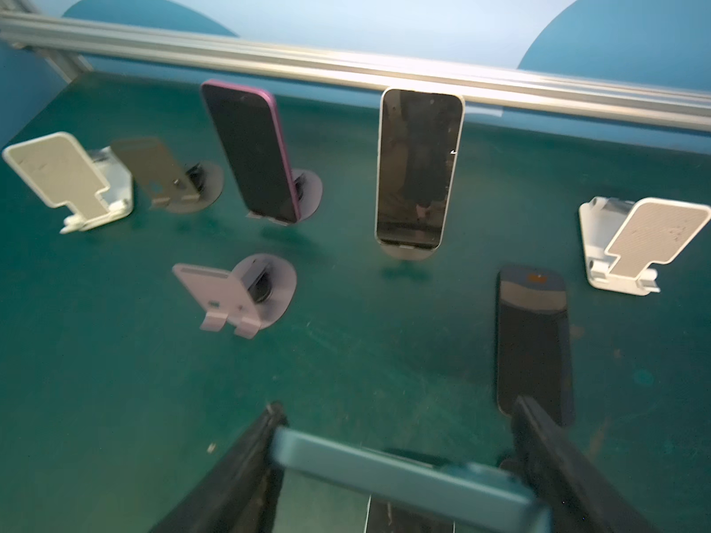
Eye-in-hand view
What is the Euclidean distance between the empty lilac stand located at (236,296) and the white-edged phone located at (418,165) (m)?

0.199 meters

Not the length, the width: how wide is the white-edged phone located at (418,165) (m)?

0.071 meters

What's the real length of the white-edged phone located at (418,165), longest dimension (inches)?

7.0 inches

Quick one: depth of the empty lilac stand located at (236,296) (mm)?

267 millimeters

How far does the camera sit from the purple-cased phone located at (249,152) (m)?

0.302 meters

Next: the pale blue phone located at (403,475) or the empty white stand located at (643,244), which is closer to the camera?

the pale blue phone

